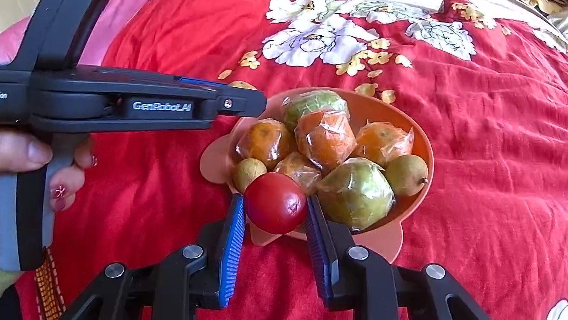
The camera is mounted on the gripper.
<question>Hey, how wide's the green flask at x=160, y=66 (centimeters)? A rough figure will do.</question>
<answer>not found</answer>
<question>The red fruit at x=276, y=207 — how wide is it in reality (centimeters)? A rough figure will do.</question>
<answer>3 centimeters</answer>
